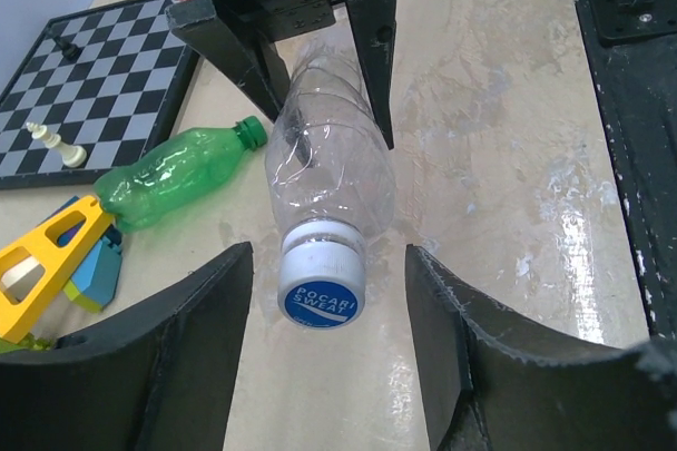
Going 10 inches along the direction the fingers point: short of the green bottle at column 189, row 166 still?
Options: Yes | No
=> No
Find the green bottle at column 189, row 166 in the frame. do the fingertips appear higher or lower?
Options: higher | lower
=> lower
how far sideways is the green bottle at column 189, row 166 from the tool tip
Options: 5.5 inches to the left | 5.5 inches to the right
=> 5.5 inches to the left
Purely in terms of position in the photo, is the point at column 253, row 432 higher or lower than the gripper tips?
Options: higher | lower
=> lower
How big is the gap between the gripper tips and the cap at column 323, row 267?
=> 0.4 inches
